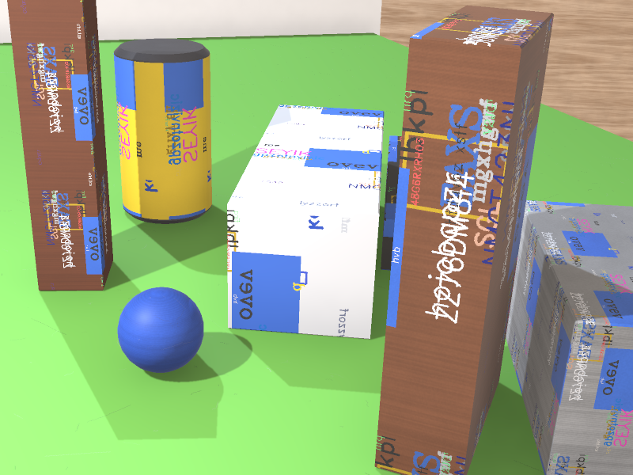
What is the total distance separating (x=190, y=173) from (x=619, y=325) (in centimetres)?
34.4

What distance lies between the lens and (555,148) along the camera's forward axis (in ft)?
2.640

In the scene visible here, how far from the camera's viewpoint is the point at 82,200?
18.56 inches

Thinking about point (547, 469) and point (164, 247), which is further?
point (164, 247)

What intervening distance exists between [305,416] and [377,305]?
0.119 meters

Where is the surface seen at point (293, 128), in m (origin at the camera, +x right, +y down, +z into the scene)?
(-0.015, -0.074, 0.562)

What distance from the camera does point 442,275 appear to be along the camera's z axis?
31.0cm

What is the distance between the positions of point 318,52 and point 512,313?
82.6 cm

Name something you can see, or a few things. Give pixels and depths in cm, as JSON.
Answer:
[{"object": "ball", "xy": [161, 329], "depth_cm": 39.3}, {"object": "box", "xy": [308, 225], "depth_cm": 43.1}, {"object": "can", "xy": [164, 129], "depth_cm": 56.2}]

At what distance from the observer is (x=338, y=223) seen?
1.407 feet

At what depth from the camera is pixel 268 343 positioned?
44.8 centimetres

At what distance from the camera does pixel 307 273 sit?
0.442 m

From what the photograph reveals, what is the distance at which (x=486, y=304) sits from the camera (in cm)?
30.8

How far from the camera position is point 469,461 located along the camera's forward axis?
35.4 centimetres

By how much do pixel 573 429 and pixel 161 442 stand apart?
17.8 cm

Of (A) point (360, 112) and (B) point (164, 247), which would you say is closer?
(B) point (164, 247)

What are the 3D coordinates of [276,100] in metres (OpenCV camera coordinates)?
(-0.045, -0.155, 0.934)

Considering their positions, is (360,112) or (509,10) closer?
(509,10)
